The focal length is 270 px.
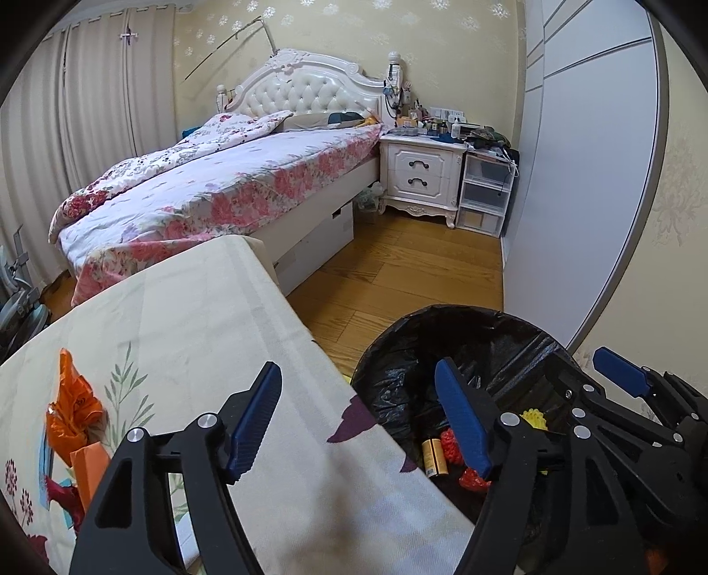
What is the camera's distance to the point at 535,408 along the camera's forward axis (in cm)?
25.3

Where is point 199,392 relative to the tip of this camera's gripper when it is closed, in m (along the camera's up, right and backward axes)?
(-0.035, -0.115, -0.035)

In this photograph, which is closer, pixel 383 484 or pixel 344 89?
pixel 383 484

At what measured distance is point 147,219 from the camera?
48.3 cm

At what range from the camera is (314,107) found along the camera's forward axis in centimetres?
178.5

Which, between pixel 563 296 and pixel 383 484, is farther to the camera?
pixel 563 296

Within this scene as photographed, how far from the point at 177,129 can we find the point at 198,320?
332.6 cm

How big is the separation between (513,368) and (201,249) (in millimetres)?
430

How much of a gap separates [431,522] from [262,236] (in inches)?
35.37

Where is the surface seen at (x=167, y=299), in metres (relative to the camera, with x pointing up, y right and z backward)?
(-0.002, -0.208, -0.244)

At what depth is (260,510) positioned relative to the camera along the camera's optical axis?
10.8cm

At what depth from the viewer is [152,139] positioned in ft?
6.206

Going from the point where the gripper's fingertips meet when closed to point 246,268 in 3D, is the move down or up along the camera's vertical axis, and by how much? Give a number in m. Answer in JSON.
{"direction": "up", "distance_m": 0.066}

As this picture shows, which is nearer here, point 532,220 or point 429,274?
point 532,220

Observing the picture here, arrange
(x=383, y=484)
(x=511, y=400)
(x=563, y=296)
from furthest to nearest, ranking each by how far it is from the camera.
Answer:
(x=563, y=296)
(x=511, y=400)
(x=383, y=484)

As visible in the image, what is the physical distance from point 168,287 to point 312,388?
219 mm

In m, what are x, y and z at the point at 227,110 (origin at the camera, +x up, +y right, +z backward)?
(1.917, -1.341, -2.055)

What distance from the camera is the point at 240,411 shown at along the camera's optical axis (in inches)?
3.10

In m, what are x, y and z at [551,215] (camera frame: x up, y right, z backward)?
(0.257, 0.607, -0.664)

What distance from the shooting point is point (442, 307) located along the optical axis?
317 mm

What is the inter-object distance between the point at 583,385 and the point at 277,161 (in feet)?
3.336

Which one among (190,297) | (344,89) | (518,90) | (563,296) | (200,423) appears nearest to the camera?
(200,423)

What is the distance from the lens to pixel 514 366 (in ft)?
0.934

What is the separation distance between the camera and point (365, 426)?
0.495ft

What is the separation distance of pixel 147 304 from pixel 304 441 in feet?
0.781

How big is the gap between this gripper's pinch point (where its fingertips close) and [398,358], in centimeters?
18.4

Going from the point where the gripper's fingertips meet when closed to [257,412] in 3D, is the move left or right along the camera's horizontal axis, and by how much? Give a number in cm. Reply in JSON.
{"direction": "left", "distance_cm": 3.5}
